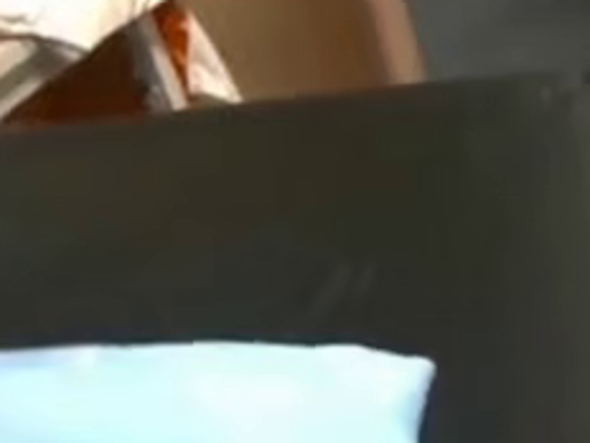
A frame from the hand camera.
[INFO] depth order pixel [509, 64] vs pixel [186, 398] - farther: Pixel [509, 64].
[INFO] distance from camera to pixel [537, 166]: 469 mm.
[INFO] depth at pixel [24, 238]: 621 mm.
[INFO] pixel [97, 62] z distance from camera: 1404 mm.
[INFO] pixel [138, 337] camera range: 469 mm.
[INFO] est. distance pixel [24, 238] to pixel [509, 64]: 2231 mm.
[INFO] depth at pixel [408, 238]: 456 mm.
[INFO] 3D dist pixel [97, 62] to pixel [408, 238]: 1037 mm.
